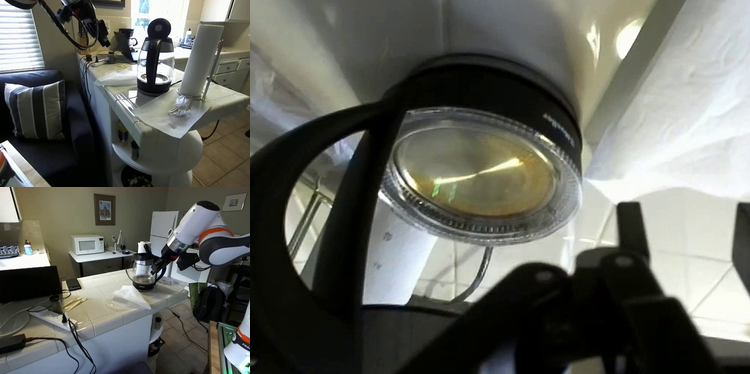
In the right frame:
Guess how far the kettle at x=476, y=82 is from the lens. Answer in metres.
Maybe 0.349 metres.
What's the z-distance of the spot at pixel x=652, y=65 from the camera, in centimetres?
Roughly 31.4 centimetres.
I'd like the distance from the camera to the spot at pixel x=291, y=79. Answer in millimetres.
I'd estimate 417 millimetres.
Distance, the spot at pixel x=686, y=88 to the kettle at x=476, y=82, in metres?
Looks like 0.132 metres.
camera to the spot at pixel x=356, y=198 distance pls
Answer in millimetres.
About 313 millimetres from the camera.
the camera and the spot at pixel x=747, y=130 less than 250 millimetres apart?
no
